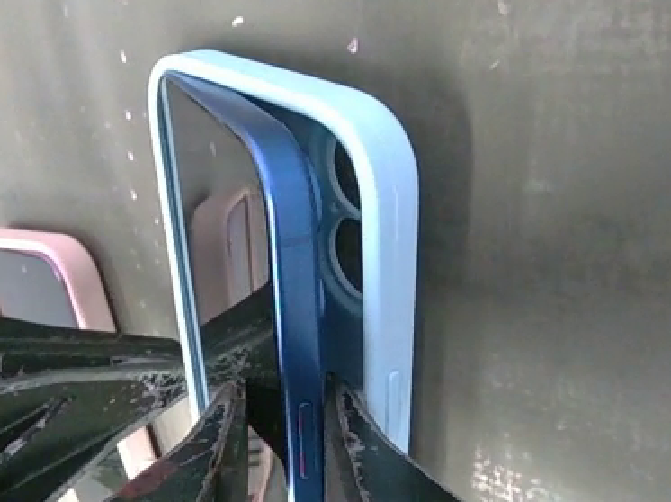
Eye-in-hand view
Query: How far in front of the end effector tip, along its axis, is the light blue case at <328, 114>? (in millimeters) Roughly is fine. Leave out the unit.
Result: 18
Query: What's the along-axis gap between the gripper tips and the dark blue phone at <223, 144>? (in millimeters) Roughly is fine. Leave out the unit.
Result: 33
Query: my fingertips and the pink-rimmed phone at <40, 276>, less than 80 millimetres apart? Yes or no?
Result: no
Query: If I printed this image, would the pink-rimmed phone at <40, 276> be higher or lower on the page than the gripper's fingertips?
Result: higher
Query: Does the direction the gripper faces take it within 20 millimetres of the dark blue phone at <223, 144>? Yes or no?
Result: no
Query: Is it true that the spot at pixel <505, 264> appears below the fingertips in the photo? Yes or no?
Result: no
